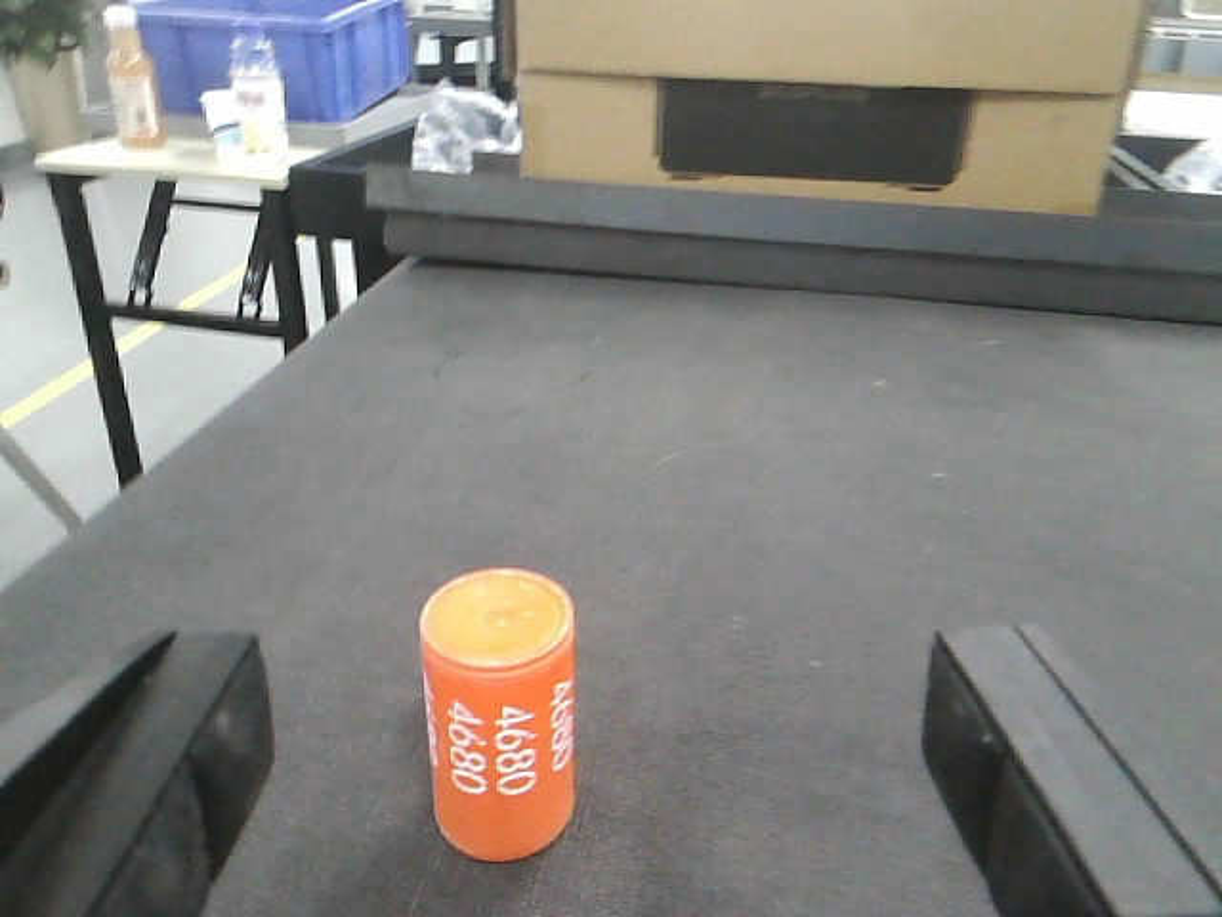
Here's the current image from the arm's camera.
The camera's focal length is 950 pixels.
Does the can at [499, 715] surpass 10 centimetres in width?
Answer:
No.
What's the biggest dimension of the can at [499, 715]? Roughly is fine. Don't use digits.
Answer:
Nine centimetres.
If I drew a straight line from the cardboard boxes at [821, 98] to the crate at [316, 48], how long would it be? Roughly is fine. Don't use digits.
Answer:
Ninety-two centimetres.
